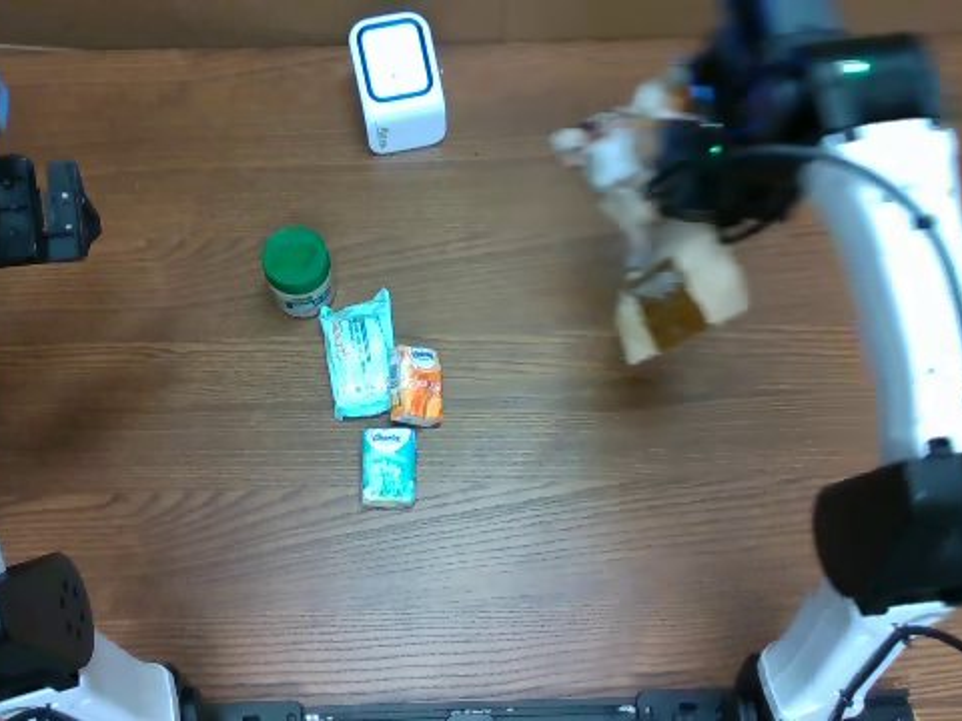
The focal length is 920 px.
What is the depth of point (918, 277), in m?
0.46
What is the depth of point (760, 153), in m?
0.59
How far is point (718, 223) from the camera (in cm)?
69.3
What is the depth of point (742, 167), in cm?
61.4
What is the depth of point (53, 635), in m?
0.45
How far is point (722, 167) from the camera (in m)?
0.63
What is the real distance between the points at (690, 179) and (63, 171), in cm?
43.6
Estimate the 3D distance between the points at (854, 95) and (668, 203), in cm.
18.3
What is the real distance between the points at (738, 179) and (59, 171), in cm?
45.7
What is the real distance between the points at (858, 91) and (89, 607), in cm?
50.5
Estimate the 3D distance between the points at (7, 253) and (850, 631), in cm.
57.0
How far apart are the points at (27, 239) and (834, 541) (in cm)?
51.7
